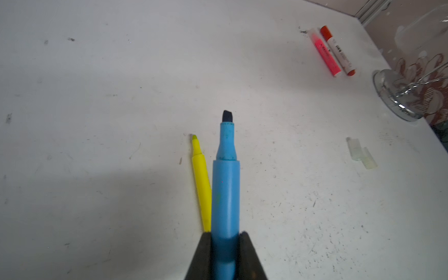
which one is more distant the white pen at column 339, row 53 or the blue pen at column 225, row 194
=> I'd go with the white pen.
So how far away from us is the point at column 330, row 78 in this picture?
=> Roughly 38.7 centimetres from the viewpoint.
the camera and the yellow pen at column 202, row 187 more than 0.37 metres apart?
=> Nope.
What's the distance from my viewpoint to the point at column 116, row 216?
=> It's roughly 15.8 centimetres from the lens.
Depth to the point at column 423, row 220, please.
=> That's 30.6 centimetres.
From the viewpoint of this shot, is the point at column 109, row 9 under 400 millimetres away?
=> Yep.
